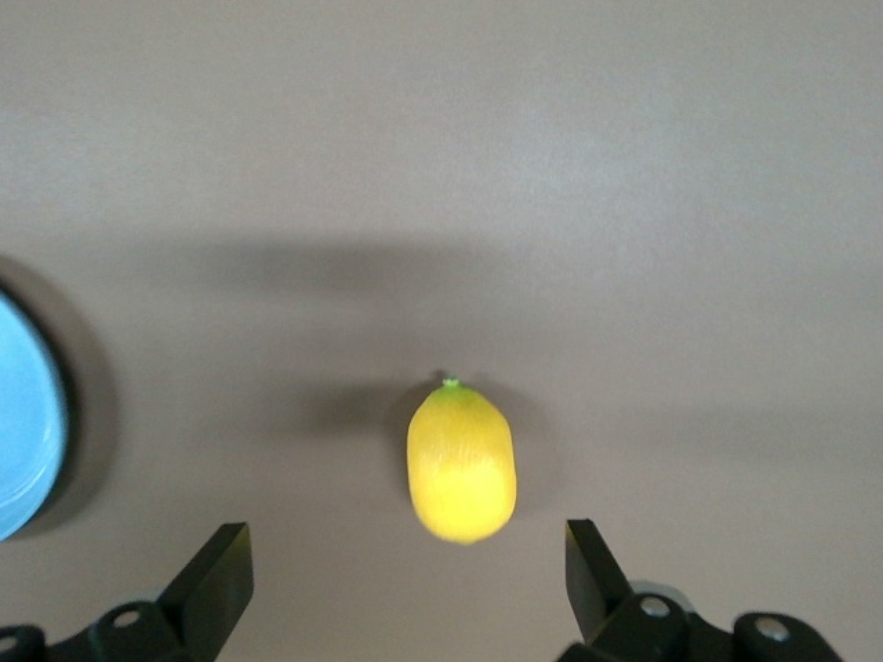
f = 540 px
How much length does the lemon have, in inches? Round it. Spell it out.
Four inches
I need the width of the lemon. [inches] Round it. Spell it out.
Two inches
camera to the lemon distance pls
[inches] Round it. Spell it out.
Ten inches
